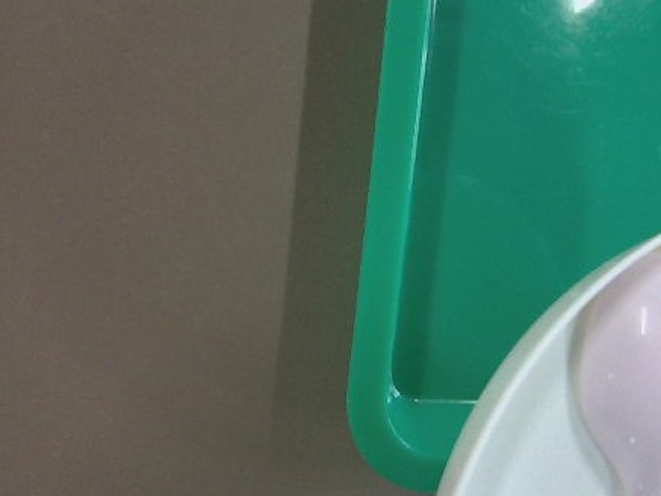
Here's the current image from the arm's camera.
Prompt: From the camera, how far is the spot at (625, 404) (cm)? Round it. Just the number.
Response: 16

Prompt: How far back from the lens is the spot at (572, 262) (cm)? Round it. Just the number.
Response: 27

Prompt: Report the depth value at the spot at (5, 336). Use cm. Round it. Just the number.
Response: 23

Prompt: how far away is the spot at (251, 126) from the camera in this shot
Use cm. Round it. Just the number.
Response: 24

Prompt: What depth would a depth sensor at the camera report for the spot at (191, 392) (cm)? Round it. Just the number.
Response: 25

